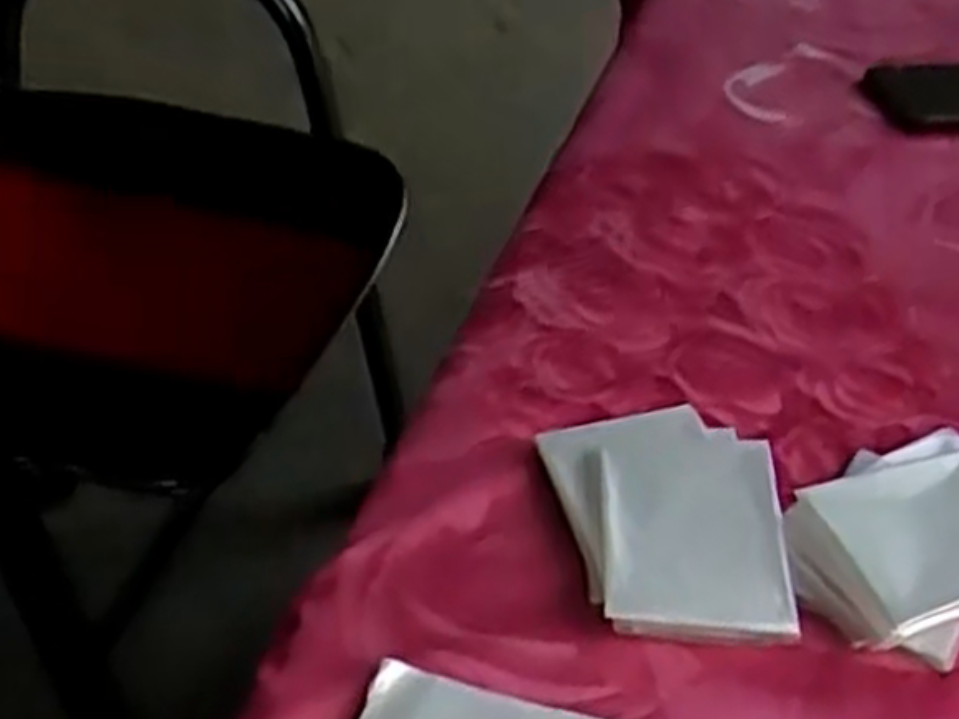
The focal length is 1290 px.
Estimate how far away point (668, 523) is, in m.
0.447
